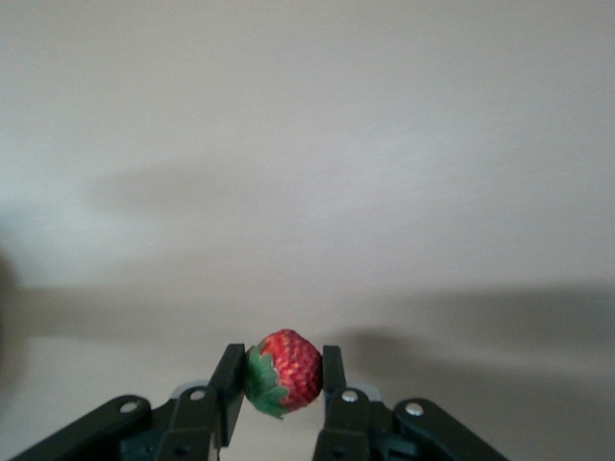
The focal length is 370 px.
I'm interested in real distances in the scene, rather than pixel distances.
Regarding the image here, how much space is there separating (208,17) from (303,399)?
260mm

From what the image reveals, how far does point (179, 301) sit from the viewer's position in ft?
0.893

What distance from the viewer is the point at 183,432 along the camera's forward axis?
0.310 feet

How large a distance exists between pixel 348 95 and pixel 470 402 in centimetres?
19.2

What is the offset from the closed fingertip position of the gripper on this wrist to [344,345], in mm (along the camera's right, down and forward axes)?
(32, 10, 65)

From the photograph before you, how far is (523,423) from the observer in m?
0.194

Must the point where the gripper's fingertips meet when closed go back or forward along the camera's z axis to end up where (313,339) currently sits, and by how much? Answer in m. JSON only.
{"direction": "forward", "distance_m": 0.072}

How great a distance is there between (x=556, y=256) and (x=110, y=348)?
0.317 metres

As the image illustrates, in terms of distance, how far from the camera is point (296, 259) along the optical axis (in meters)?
0.240

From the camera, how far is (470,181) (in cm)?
20.4

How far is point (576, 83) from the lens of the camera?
0.187 meters

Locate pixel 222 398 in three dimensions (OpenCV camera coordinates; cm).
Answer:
(-2.9, 5.5, 12.3)

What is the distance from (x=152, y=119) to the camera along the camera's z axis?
0.282m

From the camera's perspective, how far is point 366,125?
225 millimetres

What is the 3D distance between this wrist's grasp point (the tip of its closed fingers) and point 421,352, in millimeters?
90

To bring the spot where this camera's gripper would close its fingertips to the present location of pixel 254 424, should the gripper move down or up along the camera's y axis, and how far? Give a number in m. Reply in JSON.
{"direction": "down", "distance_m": 0.070}

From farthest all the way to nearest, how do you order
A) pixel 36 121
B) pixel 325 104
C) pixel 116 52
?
pixel 36 121, pixel 116 52, pixel 325 104

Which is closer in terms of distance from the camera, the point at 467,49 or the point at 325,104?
the point at 467,49

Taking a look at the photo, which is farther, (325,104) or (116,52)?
(116,52)

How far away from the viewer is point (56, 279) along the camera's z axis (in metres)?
0.318

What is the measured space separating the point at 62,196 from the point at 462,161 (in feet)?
1.037

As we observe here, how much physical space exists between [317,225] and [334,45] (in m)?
0.113

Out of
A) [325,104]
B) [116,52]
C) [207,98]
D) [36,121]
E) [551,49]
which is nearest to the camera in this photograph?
[551,49]

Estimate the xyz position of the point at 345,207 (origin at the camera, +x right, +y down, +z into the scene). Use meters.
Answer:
(0.022, -0.015, 0.229)

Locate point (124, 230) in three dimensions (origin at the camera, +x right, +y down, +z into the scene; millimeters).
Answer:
(-146, -1, 291)
